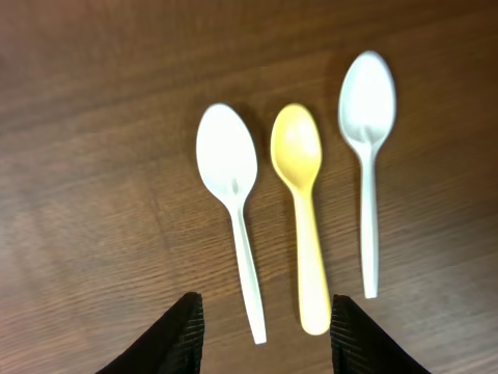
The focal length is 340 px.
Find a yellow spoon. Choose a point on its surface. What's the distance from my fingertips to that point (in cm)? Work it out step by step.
Where the fingertips would meet: at (265, 309), depth ≈ 9.5 cm
Yellow spoon: at (296, 151), depth ≈ 22.1 cm
Ahead = object depth − fingertip depth = 22.1 − 9.5 = 12.6 cm
Right of the fingertips ≈ 1.9 cm
Down from the fingertips ≈ -5.7 cm
Straight-line distance = √(ahead² + right² + down²) = √(12.6² + 1.9² + (-5.7)²) = 14.0 cm
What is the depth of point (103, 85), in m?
0.215
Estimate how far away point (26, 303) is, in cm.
22.4
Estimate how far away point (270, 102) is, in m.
0.226
